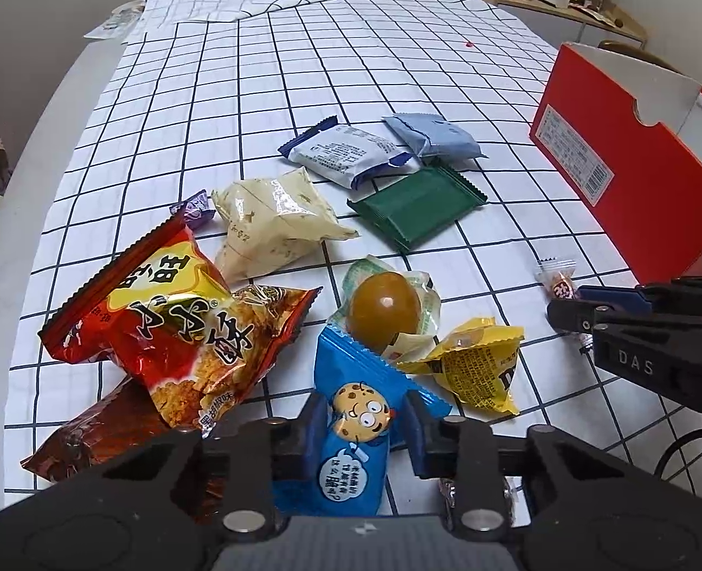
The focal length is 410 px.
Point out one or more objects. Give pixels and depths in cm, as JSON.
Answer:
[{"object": "crinkled red bag", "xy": [178, 322], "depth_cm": 15.8}, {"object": "glossy blue foil packet", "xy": [358, 431], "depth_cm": 14.4}]

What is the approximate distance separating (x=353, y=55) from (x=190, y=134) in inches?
9.31

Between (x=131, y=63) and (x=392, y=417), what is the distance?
55.1cm

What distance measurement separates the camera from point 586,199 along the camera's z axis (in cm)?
30.5

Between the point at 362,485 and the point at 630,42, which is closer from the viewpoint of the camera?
the point at 362,485

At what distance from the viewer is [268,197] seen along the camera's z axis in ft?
0.723

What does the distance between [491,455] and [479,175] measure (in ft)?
0.910

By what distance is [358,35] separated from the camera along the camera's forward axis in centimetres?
48.9

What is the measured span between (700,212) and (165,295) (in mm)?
316

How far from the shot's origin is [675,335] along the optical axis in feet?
0.421

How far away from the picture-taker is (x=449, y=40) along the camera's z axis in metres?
0.510

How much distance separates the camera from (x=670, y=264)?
0.227 metres

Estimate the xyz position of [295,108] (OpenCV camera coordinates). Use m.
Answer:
(-0.053, -0.167, 0.356)

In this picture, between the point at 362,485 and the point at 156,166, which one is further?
the point at 156,166

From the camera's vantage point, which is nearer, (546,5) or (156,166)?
(156,166)

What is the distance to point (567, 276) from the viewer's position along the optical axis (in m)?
0.247

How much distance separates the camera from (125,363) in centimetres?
15.5

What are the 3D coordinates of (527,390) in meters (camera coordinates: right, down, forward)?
(0.099, 0.058, 0.208)
